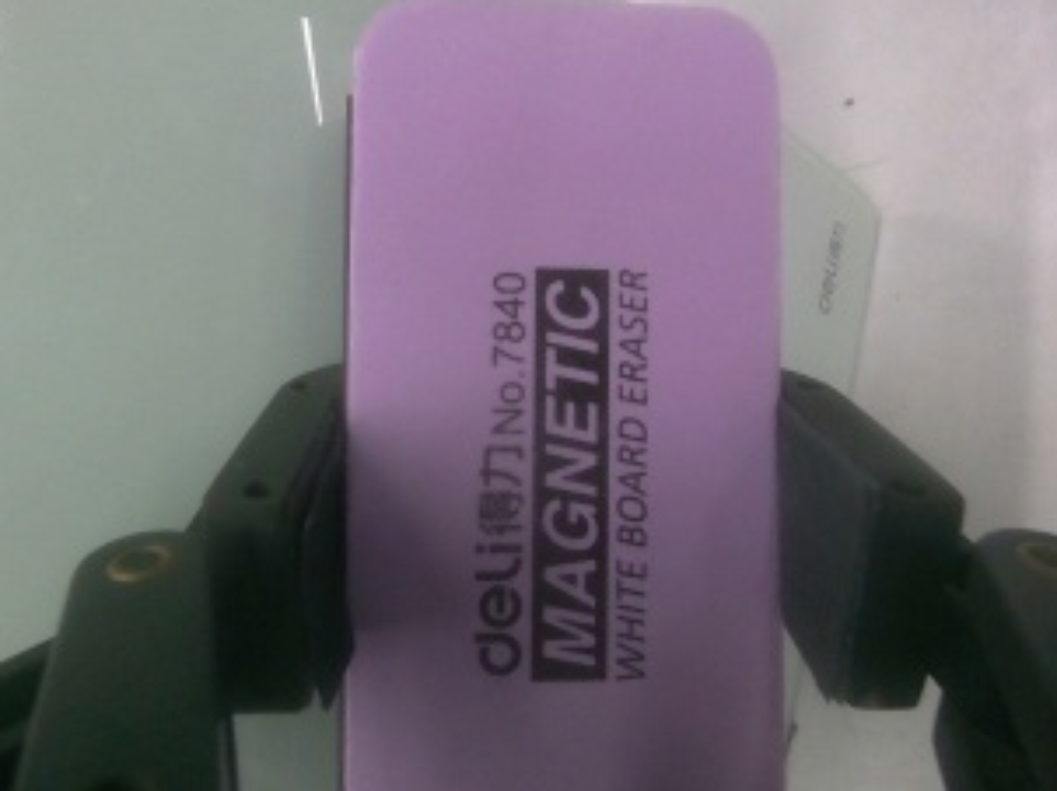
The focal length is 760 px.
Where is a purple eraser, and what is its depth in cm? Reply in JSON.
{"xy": [565, 253], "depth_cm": 8.1}
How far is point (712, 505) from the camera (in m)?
0.079
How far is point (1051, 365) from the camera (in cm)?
15.3
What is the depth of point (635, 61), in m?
0.083
